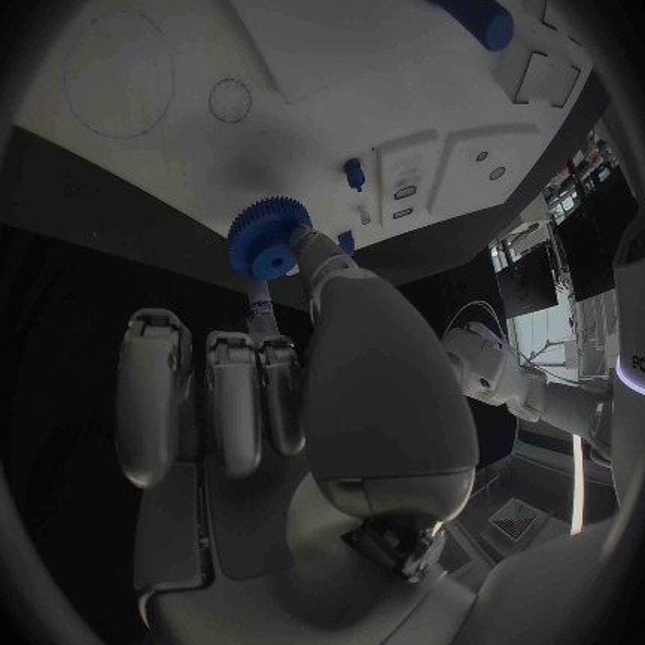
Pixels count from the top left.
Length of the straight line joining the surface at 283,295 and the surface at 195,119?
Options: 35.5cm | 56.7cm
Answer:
35.5cm
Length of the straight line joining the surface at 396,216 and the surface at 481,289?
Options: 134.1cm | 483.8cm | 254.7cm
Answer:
134.1cm
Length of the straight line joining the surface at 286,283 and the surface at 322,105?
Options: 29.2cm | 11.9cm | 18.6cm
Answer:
29.2cm
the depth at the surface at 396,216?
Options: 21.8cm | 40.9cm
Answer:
21.8cm
